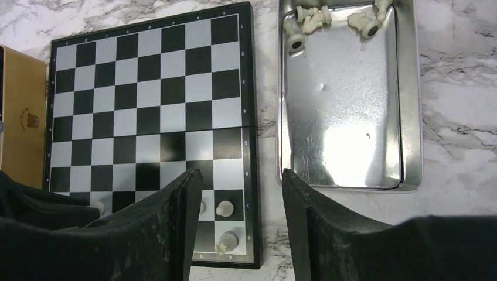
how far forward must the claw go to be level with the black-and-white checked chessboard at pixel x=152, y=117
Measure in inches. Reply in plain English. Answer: To be level with the black-and-white checked chessboard at pixel x=152, y=117, the gripper must still advance 5.0in.
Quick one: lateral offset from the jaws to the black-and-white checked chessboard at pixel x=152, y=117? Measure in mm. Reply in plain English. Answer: For the fingers to line up with the black-and-white checked chessboard at pixel x=152, y=117, the hand should shift 106mm left.
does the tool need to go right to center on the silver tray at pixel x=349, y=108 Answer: Yes
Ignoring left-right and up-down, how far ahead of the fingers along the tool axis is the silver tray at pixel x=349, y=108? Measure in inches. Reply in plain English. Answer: Looking down the gripper's axis, the fingertips are behind the silver tray at pixel x=349, y=108 by 4.3in.
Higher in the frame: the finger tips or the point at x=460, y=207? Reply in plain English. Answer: In the frame, the finger tips appear higher than the point at x=460, y=207.
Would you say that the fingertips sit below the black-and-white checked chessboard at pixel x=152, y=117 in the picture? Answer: Yes.
